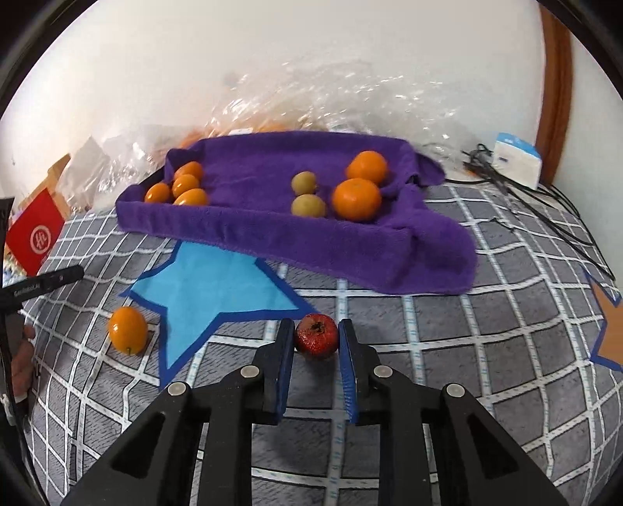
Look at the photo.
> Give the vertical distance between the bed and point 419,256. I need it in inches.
Point 419,256 is 0.9 inches above the bed.
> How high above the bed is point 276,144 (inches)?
Point 276,144 is 1.1 inches above the bed.
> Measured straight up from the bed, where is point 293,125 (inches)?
Measured up from the bed, point 293,125 is at 1.6 inches.
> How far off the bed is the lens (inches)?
The lens's height over the bed is 4.8 inches.
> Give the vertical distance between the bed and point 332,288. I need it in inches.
Point 332,288 is 0.0 inches above the bed.
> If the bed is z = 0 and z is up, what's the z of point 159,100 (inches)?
Measured up from the bed, point 159,100 is at 6.1 inches.
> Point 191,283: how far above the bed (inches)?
Relative to the bed, the height of point 191,283 is 0.0 inches.
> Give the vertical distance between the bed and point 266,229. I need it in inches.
Relative to the bed, the height of point 266,229 is 1.1 inches.
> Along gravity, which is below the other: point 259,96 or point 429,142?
The one that's lower is point 429,142.
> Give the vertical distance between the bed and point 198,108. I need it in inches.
Point 198,108 is 3.9 inches above the bed.
